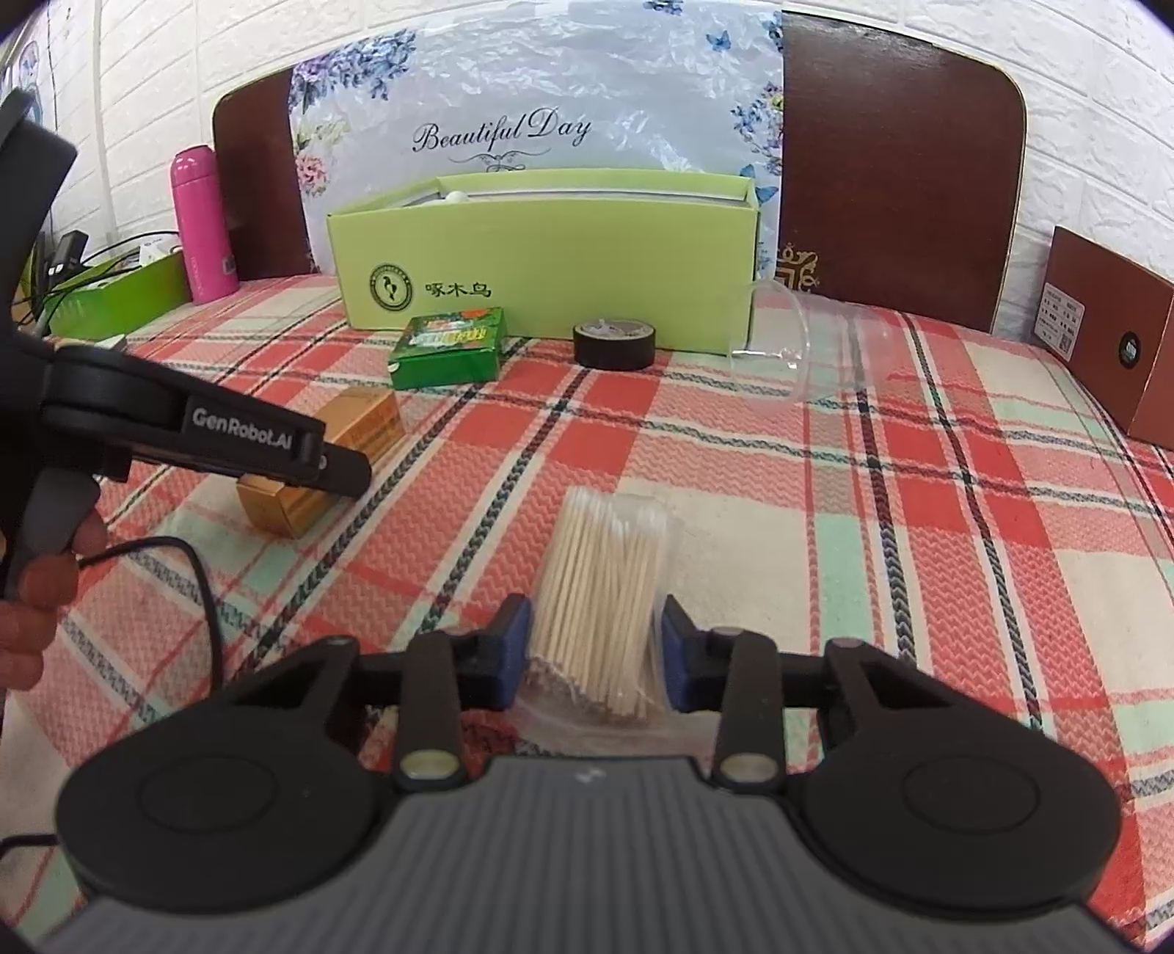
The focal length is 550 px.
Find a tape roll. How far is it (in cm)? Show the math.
Location: (605, 346)
Endpoints: (574, 345), (654, 345)
Span in the image = 654 - 574 = 80 px
True span: about 4.4 cm
Distance = focal length * true span / span in the image = 550 * 4.4 / 80 = 30.2 cm
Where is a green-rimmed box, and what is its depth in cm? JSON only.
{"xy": [552, 246], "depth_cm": 29.0}
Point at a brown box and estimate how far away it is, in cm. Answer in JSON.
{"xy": [360, 419], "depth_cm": 22.3}
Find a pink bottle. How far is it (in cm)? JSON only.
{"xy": [210, 263], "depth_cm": 49.6}
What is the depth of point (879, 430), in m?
0.252
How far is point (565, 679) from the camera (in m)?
0.121
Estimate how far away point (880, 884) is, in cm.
3.4
